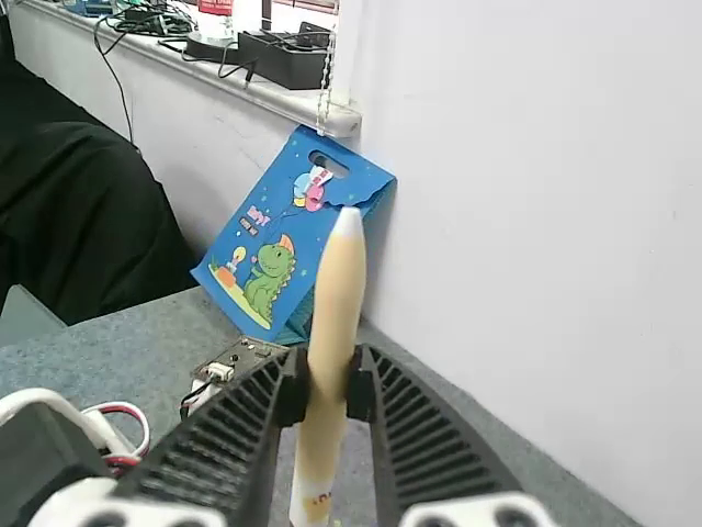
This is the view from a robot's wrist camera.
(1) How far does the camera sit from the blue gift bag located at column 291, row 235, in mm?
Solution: About 636mm.
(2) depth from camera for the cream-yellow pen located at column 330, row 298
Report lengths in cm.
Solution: The depth is 11.6cm.
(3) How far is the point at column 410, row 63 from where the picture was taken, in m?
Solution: The camera is 0.538m from the point at column 410, row 63.
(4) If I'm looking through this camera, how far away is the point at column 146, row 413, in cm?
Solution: The depth is 51.5cm.
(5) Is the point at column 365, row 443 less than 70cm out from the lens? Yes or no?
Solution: yes
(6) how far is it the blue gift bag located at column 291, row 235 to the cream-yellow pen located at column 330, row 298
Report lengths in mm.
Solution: Somewhere around 528mm.
